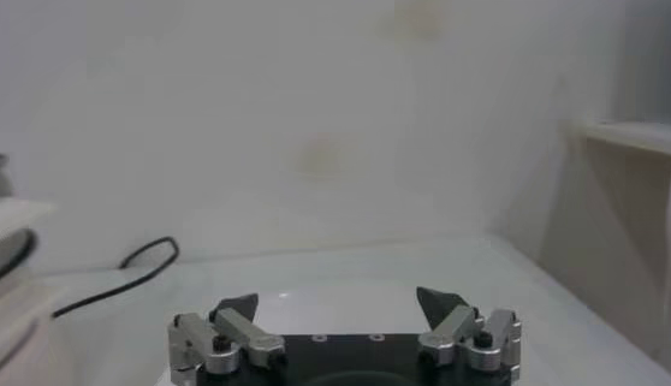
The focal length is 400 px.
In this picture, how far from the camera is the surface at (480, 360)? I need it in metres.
0.142 metres.
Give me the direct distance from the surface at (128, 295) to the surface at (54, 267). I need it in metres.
It's about 0.173 metres.
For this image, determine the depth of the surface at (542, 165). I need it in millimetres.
Maybe 609 millimetres.
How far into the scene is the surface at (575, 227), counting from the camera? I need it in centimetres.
About 64.0 centimetres from the camera.
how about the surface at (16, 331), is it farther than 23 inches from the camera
no
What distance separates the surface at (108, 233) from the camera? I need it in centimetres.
Its depth is about 58.1 centimetres.
